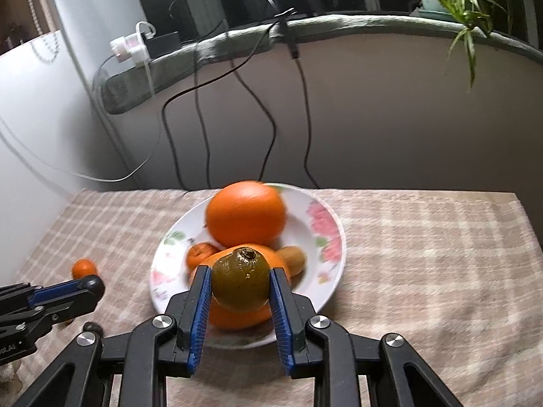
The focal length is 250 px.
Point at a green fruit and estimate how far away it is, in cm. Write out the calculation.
Position in the image: (241, 276)
Edges: (240, 247), (240, 311)
Size in the image = 311 − 247 = 64 px
Actual size ≈ 3.2 cm
Depth = focal length × actual size ÷ size in the image = 250 × 3.2 ÷ 64 = 12.5 cm
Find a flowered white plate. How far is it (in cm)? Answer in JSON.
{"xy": [314, 227], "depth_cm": 22.6}
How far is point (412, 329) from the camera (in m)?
0.14
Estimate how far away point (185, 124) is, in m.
0.47
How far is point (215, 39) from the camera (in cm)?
33.4
